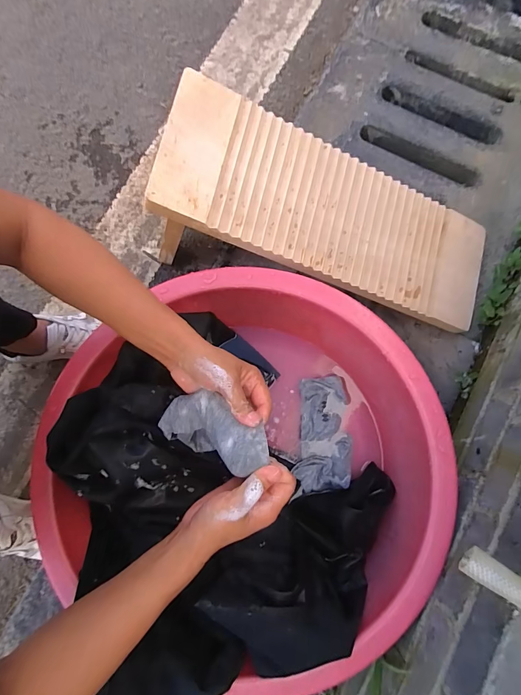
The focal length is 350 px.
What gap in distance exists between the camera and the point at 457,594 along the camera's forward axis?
366mm

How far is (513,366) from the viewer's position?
498 mm

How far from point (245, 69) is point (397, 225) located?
0.482m

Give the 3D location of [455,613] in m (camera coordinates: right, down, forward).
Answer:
(0.209, 0.287, 0.356)

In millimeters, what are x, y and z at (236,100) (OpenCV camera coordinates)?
(-34, -335, 511)

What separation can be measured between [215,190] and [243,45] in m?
0.495

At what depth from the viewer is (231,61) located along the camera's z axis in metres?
0.768

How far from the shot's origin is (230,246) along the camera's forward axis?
676mm

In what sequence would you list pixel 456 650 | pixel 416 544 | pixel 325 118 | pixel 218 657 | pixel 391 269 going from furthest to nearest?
1. pixel 325 118
2. pixel 391 269
3. pixel 416 544
4. pixel 218 657
5. pixel 456 650

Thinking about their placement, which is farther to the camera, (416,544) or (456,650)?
(416,544)

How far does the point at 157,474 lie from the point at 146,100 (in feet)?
2.407

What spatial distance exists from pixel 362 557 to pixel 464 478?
179 mm

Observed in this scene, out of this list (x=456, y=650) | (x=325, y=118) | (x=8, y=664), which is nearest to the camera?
(x=8, y=664)

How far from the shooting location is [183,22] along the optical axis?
0.796 meters

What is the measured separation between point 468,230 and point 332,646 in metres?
0.662

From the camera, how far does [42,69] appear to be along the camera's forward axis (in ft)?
2.536

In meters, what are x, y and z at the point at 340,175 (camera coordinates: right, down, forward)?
(0.122, -0.259, 0.560)

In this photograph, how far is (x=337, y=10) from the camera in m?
0.795

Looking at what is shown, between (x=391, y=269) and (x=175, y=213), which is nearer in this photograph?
(x=175, y=213)

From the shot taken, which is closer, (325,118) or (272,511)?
(272,511)

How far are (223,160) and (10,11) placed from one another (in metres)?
0.737

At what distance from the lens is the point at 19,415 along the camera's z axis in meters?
0.610

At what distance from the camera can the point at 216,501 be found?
327mm
